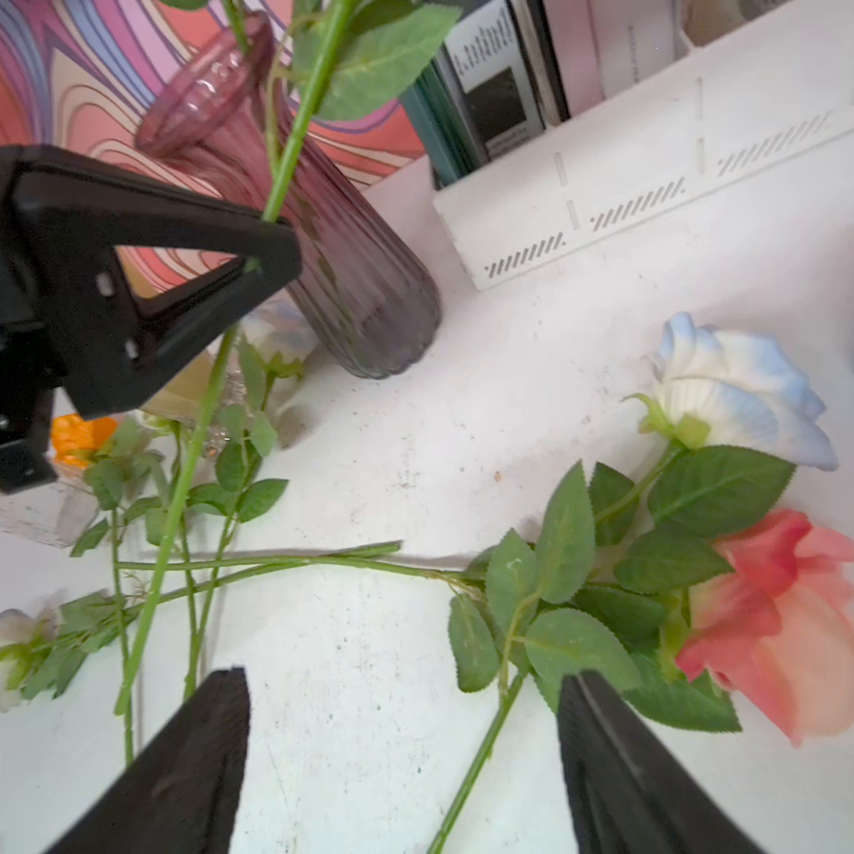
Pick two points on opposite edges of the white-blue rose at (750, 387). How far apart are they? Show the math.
True span ≈ 4.9 cm
Endpoints: (734, 445), (765, 335)
Apparent span = √((765 - 734)² + (445 - 335)²) = 114 px
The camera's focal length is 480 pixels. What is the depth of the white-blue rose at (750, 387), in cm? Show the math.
Depth = focal length × true span / apparent span = 480 × 4.9 / 114 = 20.6 cm
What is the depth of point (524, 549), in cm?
25.9
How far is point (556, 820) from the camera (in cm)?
22.0
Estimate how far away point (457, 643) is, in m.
0.271
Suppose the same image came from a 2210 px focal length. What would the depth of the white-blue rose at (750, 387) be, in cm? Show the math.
Depth = focal length × true span / apparent span = 2210 × 4.9 / 114 = 95.0 cm
